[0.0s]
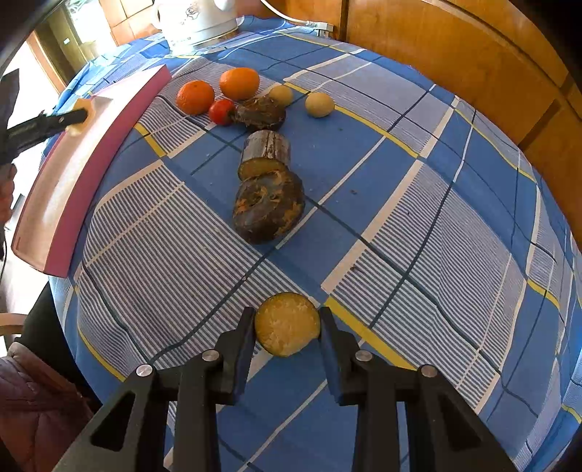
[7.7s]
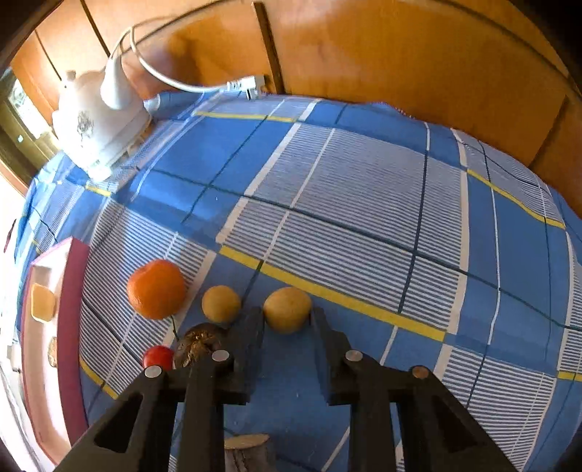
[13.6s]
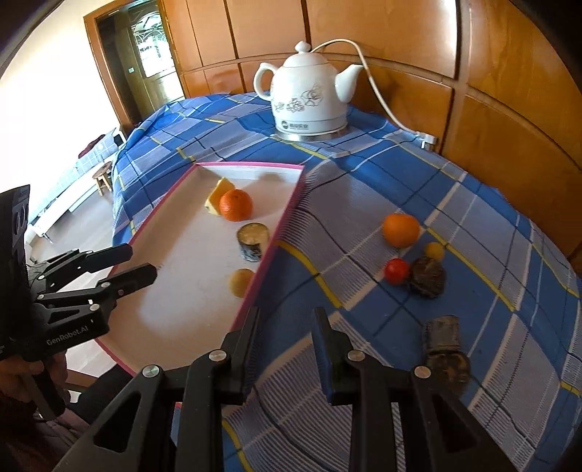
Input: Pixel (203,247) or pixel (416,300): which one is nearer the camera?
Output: Pixel (416,300)
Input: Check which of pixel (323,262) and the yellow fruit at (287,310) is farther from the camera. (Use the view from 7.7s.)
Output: Pixel (323,262)
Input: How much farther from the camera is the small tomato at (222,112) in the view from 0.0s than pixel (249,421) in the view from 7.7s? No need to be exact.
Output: 6cm
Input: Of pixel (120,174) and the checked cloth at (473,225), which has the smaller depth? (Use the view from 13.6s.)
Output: The checked cloth at (473,225)
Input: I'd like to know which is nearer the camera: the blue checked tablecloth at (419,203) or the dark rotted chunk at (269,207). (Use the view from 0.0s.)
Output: The dark rotted chunk
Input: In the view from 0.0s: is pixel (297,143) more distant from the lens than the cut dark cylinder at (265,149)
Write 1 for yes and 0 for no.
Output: 1
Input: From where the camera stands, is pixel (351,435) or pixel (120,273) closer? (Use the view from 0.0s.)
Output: Pixel (351,435)
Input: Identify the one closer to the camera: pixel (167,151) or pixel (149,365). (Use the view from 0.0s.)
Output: Pixel (149,365)
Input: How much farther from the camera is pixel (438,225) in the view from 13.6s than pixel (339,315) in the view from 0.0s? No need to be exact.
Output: 11cm
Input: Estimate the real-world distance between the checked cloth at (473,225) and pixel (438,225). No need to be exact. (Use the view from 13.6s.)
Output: 7cm
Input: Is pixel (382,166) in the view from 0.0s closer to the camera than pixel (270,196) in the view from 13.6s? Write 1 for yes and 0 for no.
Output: 1
